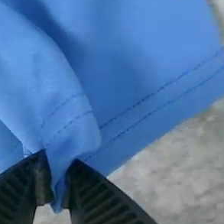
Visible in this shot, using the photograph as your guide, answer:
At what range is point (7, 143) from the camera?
0.552 ft

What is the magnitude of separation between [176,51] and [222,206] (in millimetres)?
110

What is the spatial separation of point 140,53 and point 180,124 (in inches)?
2.04

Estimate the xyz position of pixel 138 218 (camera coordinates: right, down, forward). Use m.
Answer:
(0.007, 0.029, 0.097)

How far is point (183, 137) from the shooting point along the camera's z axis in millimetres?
196

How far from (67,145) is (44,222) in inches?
4.19

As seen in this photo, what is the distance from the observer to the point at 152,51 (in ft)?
0.532

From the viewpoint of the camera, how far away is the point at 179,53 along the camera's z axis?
164 millimetres

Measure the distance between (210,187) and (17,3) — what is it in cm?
15.0

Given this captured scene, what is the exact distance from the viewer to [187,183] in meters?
0.210

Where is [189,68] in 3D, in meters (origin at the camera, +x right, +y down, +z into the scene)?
(0.036, -0.021, 0.167)

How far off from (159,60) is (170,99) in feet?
0.066

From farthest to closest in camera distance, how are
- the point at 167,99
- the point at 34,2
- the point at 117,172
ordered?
the point at 117,172, the point at 167,99, the point at 34,2

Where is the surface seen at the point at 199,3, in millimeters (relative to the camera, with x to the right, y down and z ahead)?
(39, -49, 158)

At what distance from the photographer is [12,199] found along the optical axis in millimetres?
101

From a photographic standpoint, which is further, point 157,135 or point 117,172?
point 117,172

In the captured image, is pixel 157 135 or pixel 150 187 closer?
pixel 157 135

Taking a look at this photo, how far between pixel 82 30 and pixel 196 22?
5.2cm

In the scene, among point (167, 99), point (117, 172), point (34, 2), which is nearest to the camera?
point (34, 2)

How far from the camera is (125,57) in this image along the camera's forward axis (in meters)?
0.162

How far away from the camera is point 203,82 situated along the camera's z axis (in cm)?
17.0

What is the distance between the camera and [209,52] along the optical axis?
16.6 centimetres
